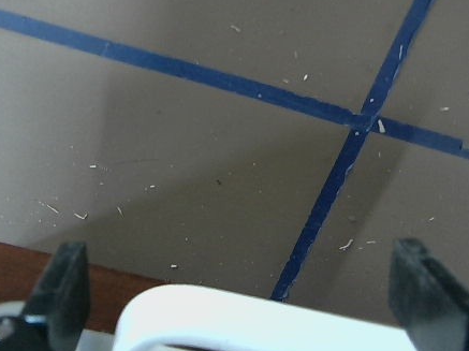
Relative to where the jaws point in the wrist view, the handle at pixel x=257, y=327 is 4.3 cm down.
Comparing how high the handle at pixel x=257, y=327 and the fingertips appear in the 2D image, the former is lower.
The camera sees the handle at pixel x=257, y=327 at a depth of 18.7 cm.
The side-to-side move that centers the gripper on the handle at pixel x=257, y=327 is 0.9 cm to the right.
